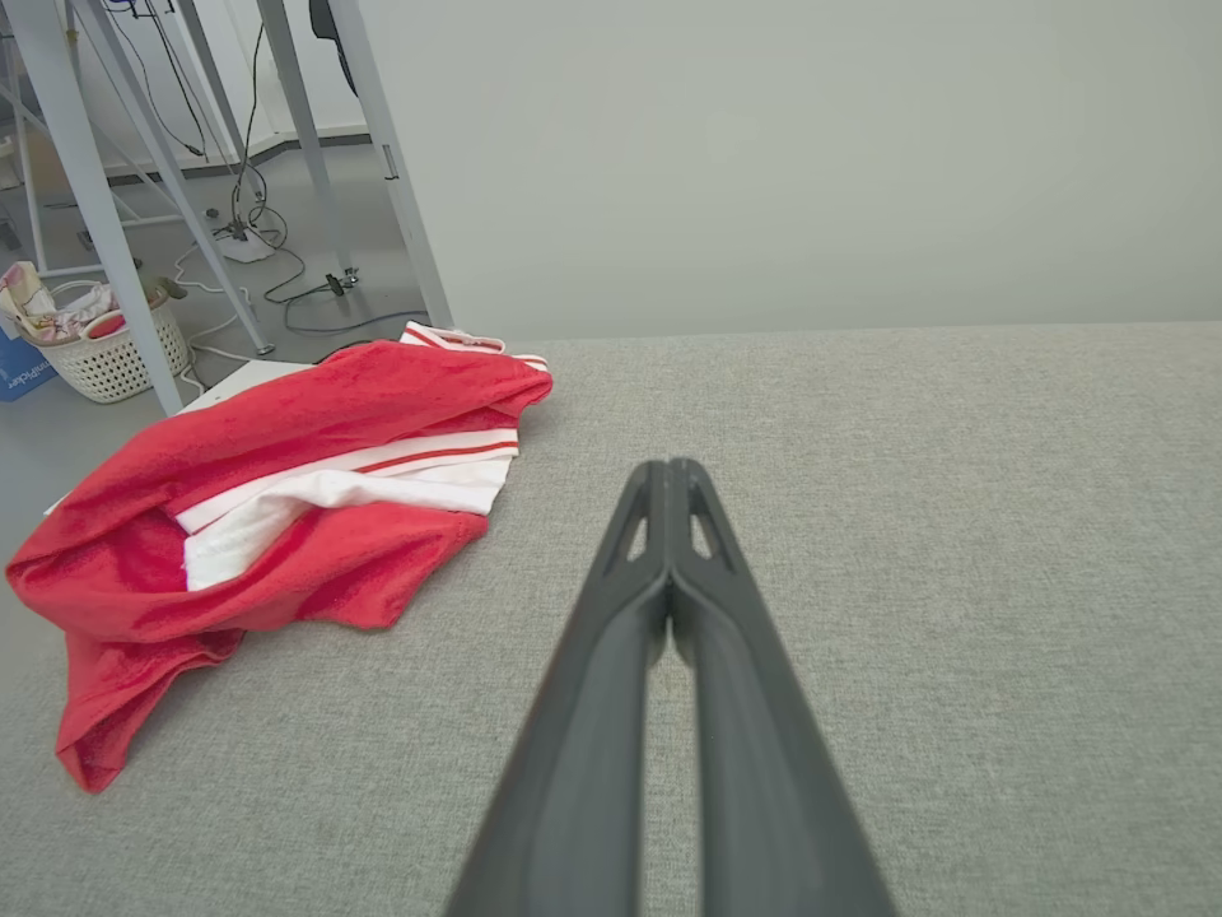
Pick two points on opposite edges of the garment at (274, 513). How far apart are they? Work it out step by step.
True span ≈ 10.8 cm
Edges: (213, 406), (336, 621)
Span in the image = √((336 - 213)² + (621 - 406)²) = 248 px
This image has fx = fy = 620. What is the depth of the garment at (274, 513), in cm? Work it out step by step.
Distance from the camera = focal length · true span / span in the image = 620 · 10.8 / 248 = 27.0 cm
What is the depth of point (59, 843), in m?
0.211
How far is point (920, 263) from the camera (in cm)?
62.3
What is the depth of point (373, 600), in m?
0.263
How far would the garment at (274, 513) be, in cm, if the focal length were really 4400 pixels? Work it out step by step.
Distance from the camera = focal length · true span / span in the image = 4400 · 10.8 / 248 = 191.6 cm
